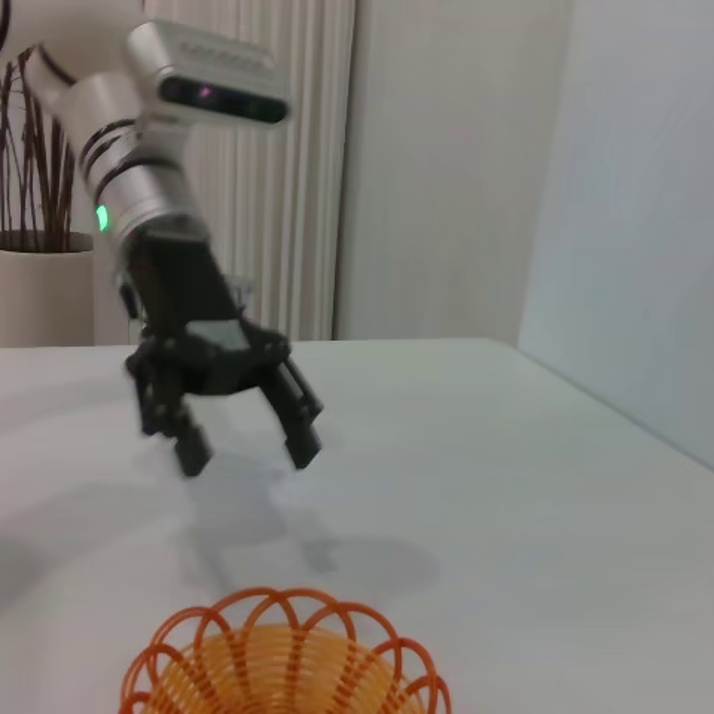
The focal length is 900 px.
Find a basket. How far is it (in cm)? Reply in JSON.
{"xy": [271, 601], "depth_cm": 41.3}
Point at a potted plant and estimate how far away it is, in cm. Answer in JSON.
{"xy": [27, 253], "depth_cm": 223.5}
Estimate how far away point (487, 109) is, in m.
1.118
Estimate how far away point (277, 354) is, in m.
0.479
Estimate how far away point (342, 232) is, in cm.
171.9
